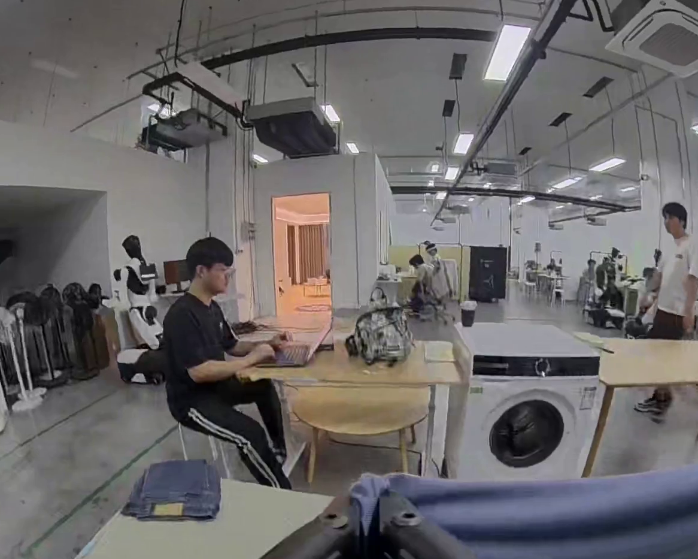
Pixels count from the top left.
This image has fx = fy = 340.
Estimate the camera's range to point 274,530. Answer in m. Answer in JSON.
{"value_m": 0.668}

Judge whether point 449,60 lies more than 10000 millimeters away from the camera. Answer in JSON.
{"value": false}

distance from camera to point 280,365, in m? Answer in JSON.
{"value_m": 1.495}

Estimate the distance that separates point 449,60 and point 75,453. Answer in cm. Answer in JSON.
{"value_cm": 803.5}

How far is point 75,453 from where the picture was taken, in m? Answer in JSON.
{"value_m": 1.765}

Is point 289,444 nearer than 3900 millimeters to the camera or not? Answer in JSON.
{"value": true}

